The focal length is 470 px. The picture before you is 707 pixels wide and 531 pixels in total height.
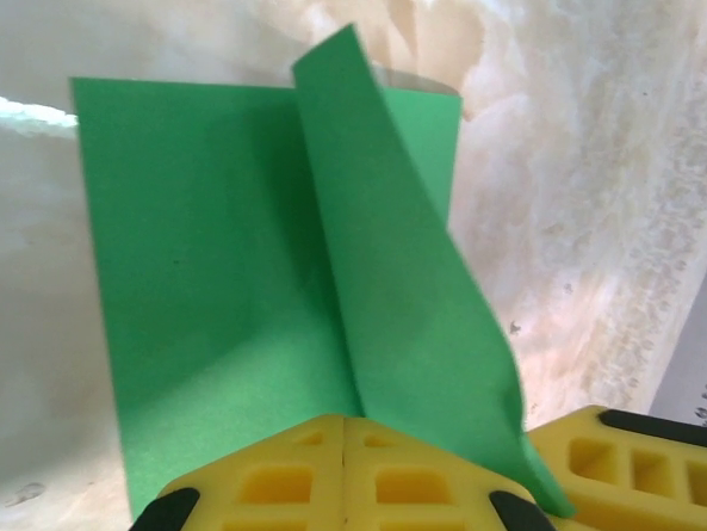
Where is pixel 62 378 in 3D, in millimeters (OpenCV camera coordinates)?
(-50, 19, 78)

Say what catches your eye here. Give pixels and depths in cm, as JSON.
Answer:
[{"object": "sheet", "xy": [217, 288], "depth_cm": 9.3}]

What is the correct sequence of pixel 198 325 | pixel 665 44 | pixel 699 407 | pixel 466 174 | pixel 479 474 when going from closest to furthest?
pixel 479 474
pixel 198 325
pixel 466 174
pixel 665 44
pixel 699 407

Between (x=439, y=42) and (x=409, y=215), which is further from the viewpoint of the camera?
(x=439, y=42)

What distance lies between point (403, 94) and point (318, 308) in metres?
0.055

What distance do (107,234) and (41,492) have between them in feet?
0.159

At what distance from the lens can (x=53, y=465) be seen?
0.081 meters

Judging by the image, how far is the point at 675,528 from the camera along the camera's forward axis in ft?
0.282

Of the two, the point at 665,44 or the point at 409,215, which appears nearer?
the point at 409,215

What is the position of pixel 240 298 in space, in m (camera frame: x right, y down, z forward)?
(-0.024, 0.007, 0.098)

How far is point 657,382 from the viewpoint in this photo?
22.17 inches

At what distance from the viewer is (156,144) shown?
77mm

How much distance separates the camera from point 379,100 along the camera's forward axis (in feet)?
0.239

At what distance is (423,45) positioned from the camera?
113 millimetres

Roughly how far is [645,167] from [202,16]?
0.270m

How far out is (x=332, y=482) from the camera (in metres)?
0.066

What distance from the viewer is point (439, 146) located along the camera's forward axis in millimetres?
129

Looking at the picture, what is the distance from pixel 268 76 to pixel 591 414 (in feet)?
0.335
